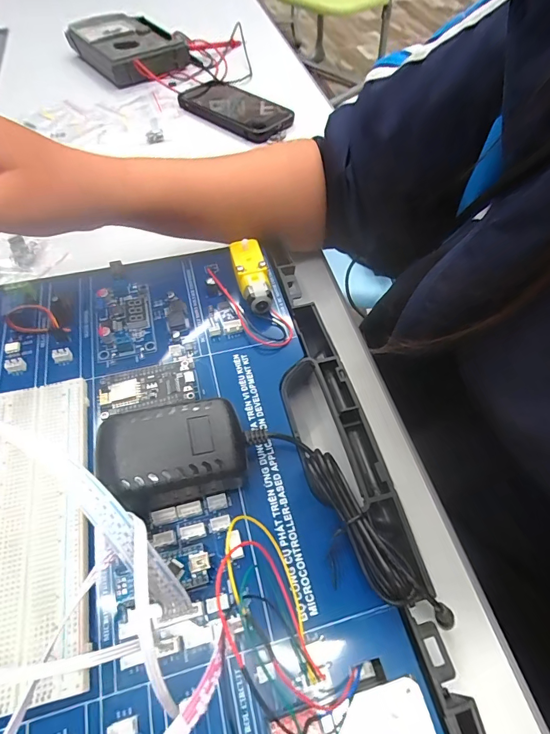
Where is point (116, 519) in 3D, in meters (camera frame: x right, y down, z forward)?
(-0.062, 0.059, 0.155)

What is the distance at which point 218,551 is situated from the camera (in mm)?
215

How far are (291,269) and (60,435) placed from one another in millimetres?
205

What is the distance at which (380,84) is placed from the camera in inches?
10.44

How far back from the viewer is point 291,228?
0.348 metres

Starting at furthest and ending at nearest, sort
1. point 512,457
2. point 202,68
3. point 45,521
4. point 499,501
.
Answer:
point 202,68 → point 499,501 → point 512,457 → point 45,521

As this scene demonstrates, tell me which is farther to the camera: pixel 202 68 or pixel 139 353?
pixel 202 68

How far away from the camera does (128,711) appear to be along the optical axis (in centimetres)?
17.8

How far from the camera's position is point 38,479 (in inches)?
8.73

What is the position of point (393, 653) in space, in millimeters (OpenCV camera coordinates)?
(57, 138, 192)

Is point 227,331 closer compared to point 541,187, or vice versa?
point 541,187

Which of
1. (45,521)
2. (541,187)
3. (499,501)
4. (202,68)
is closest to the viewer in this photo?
(541,187)

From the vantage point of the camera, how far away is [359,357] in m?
0.331

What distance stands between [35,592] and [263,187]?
0.296 metres

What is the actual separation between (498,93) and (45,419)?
305mm

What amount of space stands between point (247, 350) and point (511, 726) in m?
0.274

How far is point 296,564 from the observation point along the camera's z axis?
8.35 inches

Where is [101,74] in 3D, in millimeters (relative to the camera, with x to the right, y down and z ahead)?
(-253, -426, 580)

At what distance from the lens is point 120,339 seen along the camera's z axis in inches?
11.22

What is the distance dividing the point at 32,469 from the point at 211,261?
195 mm

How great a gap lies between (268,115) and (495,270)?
0.406 metres

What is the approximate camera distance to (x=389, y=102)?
25.4cm

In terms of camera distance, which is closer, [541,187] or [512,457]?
[541,187]
